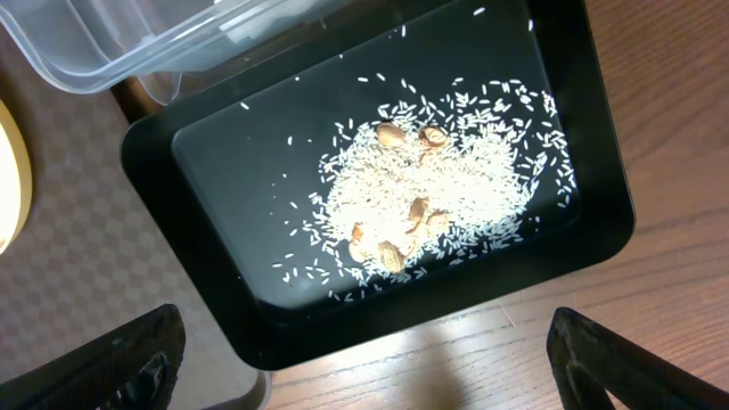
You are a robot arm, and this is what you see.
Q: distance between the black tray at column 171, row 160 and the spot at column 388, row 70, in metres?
Roughly 0.159 metres in a straight line.
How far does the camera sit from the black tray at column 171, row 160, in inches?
About 10.0 inches.
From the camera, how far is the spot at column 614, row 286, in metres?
It's roughly 0.274 metres from the lens.
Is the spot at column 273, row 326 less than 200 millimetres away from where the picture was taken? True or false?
False
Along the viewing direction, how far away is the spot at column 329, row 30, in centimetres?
The camera is 21.3 centimetres from the spot at column 329, row 30.
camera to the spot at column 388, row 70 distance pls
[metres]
Depth: 0.233 metres.
